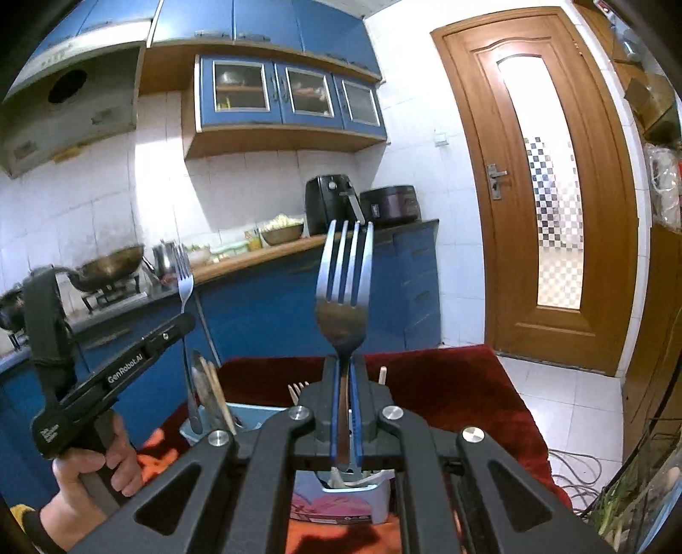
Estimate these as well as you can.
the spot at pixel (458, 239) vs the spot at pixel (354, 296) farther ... spot at pixel (458, 239)
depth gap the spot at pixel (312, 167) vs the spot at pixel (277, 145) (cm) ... 24.9
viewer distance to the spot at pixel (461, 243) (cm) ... 129.9
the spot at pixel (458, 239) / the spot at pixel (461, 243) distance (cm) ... 2.5
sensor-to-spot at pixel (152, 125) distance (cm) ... 77.6
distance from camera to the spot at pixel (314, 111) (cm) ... 100.4
